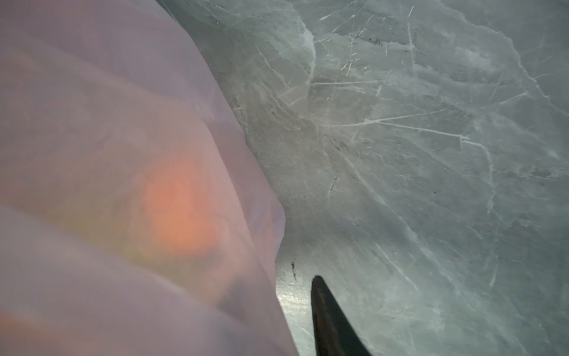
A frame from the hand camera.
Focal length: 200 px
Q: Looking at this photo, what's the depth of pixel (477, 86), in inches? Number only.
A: 7.6
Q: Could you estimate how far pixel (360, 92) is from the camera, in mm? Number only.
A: 191
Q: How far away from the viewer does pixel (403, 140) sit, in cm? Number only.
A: 18.8
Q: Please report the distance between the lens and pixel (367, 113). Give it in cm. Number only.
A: 19.0
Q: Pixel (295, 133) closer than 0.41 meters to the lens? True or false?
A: True.
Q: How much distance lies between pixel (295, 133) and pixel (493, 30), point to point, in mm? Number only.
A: 219
